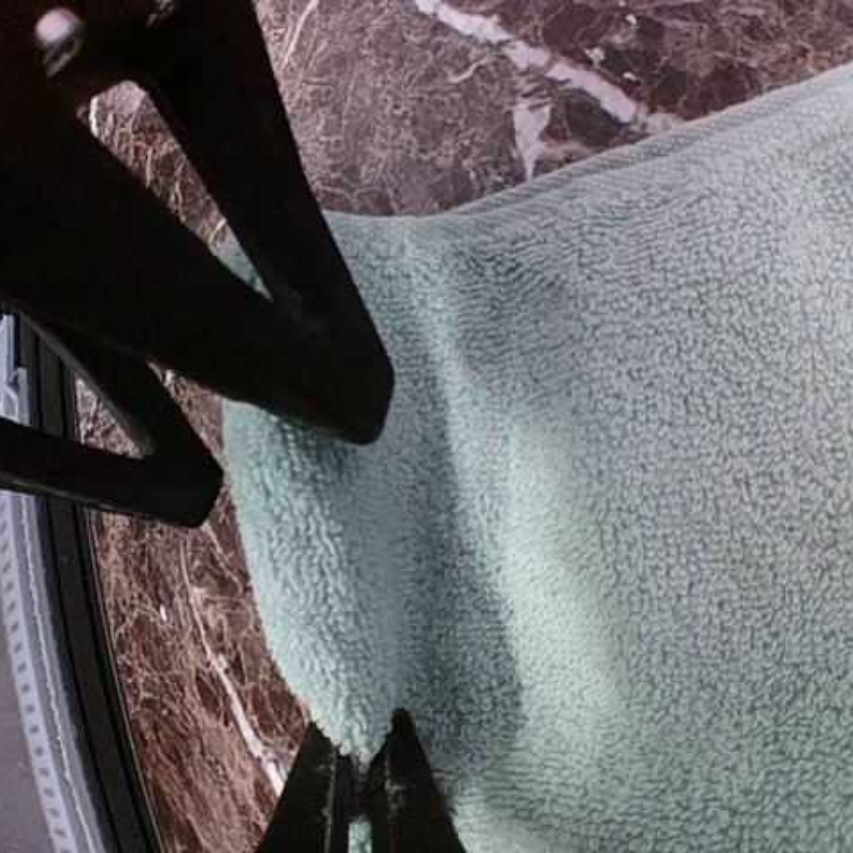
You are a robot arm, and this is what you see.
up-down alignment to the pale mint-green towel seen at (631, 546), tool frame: Up 3.6 cm
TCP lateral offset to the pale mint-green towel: Right 4.0 cm
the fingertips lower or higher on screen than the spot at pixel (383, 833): Higher
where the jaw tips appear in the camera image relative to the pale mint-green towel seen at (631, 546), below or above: Below
